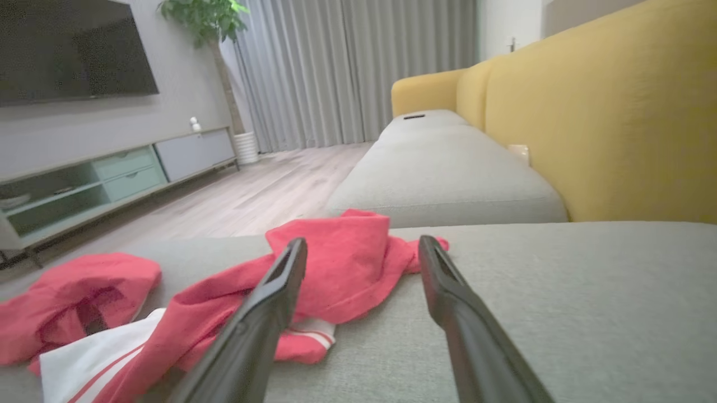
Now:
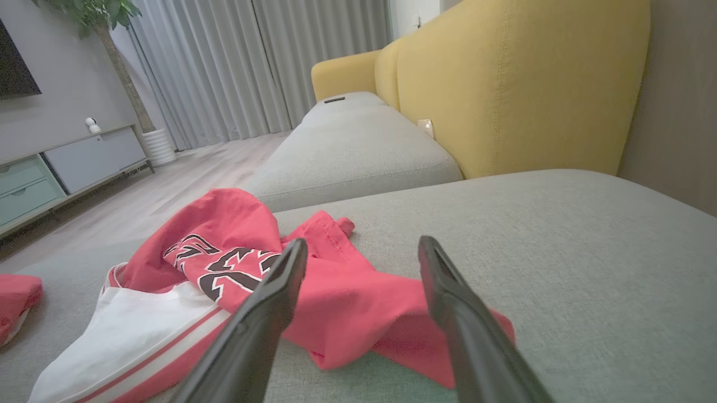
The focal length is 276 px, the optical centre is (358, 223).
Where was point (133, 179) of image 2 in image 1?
[221, 174]
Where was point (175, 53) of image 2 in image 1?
[270, 65]
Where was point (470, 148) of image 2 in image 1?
[582, 184]
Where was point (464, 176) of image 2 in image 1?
[568, 212]
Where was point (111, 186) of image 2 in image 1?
[202, 178]
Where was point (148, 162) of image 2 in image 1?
[235, 161]
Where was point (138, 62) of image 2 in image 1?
[238, 72]
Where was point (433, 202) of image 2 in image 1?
[555, 246]
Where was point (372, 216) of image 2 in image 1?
[484, 253]
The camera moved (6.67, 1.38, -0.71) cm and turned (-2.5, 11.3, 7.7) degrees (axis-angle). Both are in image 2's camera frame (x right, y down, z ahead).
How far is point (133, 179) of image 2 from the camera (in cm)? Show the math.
Match in image 1: (221, 174)
Lens distortion: small
Without the rotation = (221, 174) rotated by (2.5, -11.3, -7.7) degrees = (136, 180)
Disparity in x = 136 − 133 = 3 px, too small to triangulate
Depth ≈ 267.6 cm
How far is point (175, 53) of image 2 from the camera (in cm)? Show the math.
Match in image 1: (270, 65)
Lens distortion: small
Without the rotation = (270, 65) rotated by (2.5, -11.3, -7.7) degrees = (177, 51)
Disparity in x = 177 − 175 = 2 px, too small to triangulate
Depth ≈ 316.2 cm
